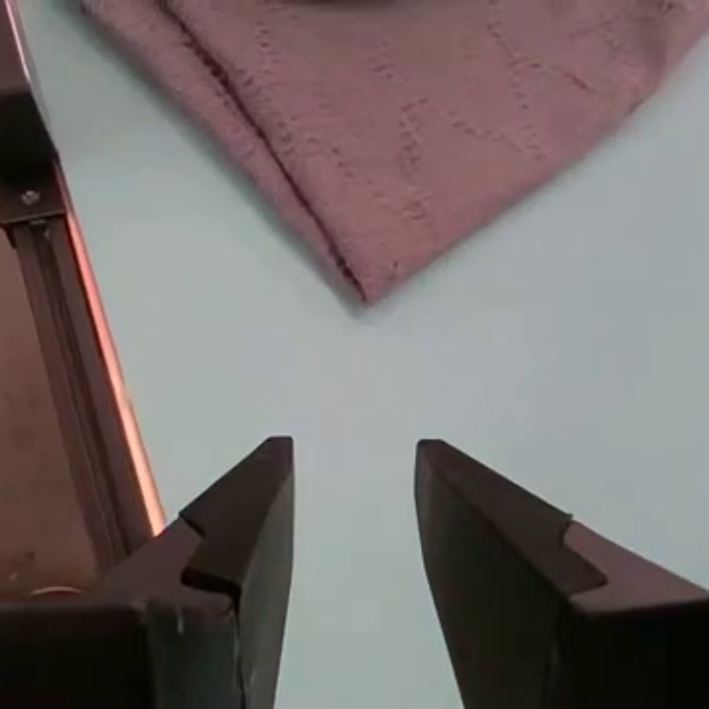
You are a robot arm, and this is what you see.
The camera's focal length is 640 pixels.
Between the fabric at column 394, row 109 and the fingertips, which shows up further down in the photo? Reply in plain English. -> The fingertips are further down in the photo.
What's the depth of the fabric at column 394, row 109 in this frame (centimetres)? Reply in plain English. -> The fabric at column 394, row 109 sits about 30.0 centimeters away.
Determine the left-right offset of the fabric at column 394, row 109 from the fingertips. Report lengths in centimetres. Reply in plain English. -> My estimate is 4.0 centimeters to the right.
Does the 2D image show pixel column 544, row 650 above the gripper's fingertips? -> No.
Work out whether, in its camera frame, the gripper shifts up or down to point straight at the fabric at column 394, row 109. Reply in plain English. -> Shift up, then it points at the fabric at column 394, row 109.
